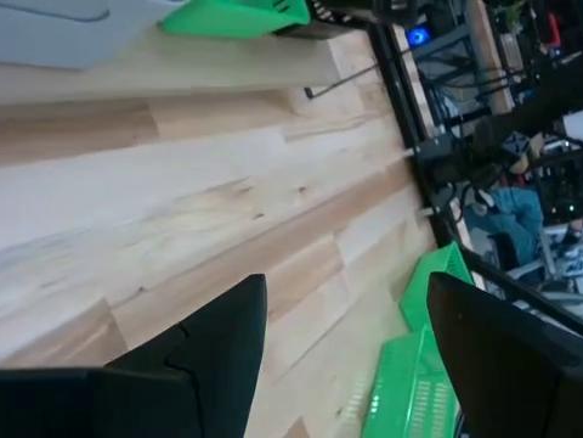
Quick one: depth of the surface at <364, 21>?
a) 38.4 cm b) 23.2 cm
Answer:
a
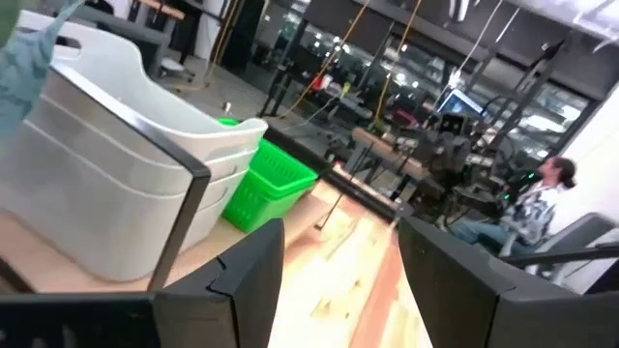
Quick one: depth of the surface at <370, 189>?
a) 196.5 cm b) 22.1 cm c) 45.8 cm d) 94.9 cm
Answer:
d
